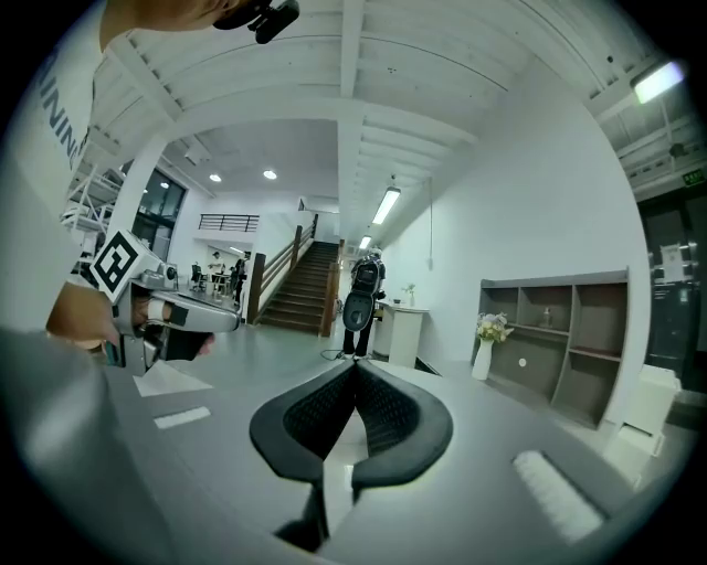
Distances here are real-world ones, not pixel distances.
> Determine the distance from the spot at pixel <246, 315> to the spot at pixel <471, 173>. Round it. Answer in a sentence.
Measured in 3D, the distance from the spot at pixel <246, 315> to the spot at pixel <471, 173> is 3.7 m.
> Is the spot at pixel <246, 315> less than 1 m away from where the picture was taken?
Nope.
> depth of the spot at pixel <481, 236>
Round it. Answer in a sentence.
From the lens, the spot at pixel <481, 236> is about 1.2 m away.
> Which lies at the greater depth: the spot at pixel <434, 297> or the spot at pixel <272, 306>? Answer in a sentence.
Of the two, the spot at pixel <434, 297> and the spot at pixel <272, 306>, the farther is the spot at pixel <272, 306>.
